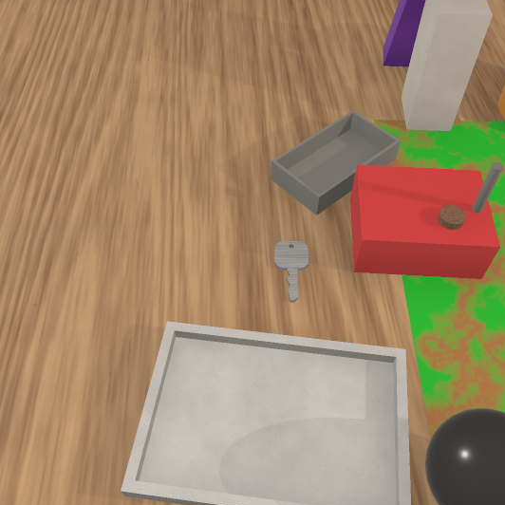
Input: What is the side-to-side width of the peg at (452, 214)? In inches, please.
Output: 0.7
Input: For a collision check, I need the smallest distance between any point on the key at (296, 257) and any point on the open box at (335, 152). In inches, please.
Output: 1.4
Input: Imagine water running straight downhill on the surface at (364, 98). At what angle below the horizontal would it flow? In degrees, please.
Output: 0
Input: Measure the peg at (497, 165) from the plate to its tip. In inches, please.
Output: 1.7
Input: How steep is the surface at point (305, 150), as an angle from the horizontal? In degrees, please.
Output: 89
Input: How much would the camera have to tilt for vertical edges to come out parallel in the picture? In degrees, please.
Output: 52
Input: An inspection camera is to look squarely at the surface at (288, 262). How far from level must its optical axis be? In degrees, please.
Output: 89
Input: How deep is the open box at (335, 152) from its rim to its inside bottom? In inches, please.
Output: 0.8
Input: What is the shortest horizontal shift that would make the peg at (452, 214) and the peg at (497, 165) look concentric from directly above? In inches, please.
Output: 1.0
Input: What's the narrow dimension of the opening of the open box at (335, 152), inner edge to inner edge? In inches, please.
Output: 2.0
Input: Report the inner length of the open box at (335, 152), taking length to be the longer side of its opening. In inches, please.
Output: 3.9
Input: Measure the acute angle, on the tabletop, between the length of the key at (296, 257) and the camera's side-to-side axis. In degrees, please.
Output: 88
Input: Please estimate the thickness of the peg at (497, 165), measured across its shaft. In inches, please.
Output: 0.3
